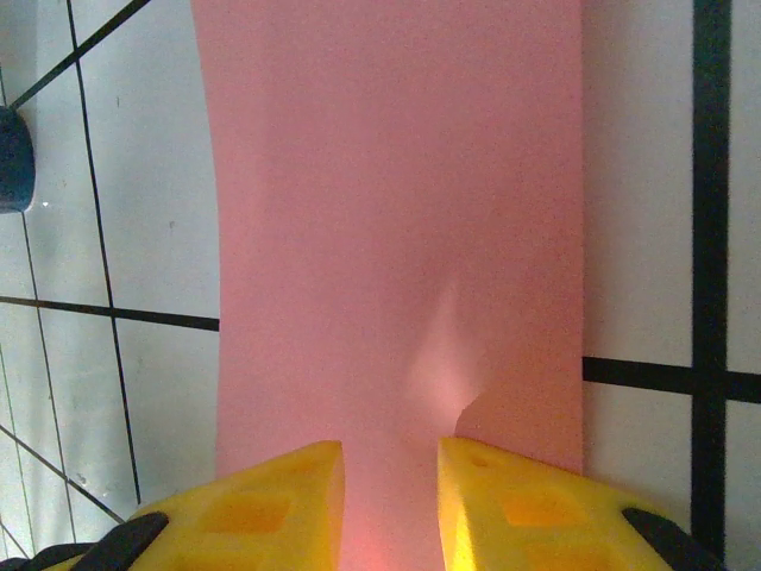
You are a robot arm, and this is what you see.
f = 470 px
Tell me the along-axis distance from the gripper's tips to the pink sheet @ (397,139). Round it. Don't use digits.
One inch
Gripper needs to face the pink sheet. What's the shift across and up/down? Round it. Don't use digits.
Zero inches to the right, two inches up
